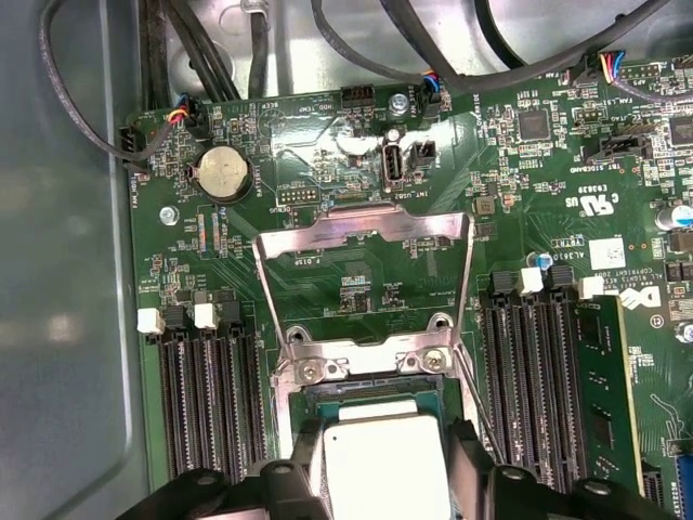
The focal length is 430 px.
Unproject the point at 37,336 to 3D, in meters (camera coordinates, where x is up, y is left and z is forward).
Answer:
(-0.019, 0.087, 0.120)

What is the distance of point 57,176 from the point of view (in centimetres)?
13.4

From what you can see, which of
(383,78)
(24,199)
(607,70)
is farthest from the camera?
(383,78)

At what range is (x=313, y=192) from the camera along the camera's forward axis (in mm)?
168

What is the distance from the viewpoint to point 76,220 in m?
0.141

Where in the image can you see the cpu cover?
[364,223]

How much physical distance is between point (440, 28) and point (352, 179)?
0.080 m

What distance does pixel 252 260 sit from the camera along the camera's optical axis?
0.168m

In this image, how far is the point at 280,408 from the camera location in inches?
6.44

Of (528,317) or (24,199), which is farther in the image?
(528,317)

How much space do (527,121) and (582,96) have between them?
2.4cm

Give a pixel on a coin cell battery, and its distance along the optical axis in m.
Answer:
(225,172), 0.164 m

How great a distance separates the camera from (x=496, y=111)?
0.168 metres

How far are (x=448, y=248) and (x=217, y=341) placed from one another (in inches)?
3.76

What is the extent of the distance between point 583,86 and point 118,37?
0.619 feet

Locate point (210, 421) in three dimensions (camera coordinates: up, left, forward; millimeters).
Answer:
(-59, 51, 163)

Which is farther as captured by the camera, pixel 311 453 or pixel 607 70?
pixel 607 70

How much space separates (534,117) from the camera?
0.548ft

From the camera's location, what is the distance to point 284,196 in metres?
0.169
